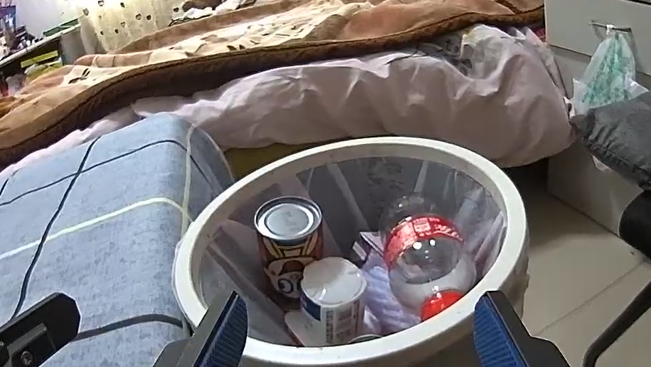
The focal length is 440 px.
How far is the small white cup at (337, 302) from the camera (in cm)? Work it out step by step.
Physical size ≈ 4.6 cm
Edge pixels: (300, 300), (364, 305)
Size in pixels = √((364 − 300)² + (305 − 300)²) = 64 px
Depth = focal length × physical size ÷ size in pixels = 440 × 4.6 ÷ 64 = 31.6 cm
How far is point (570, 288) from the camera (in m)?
0.815
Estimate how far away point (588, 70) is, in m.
0.768
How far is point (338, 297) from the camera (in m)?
0.299
